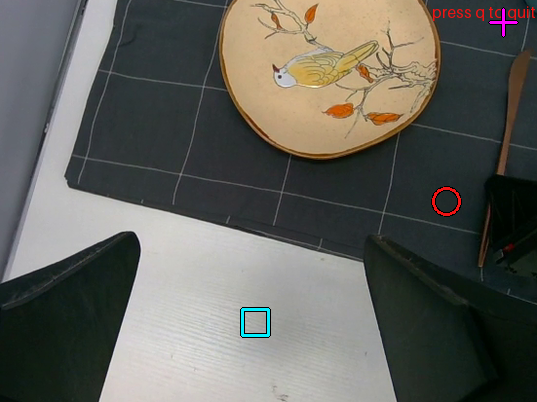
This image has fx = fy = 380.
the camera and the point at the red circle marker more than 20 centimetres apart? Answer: yes
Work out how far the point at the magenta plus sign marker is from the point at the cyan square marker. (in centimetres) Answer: 37.0
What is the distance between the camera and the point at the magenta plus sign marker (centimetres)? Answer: 36.2
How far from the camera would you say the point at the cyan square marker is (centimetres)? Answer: 35.3
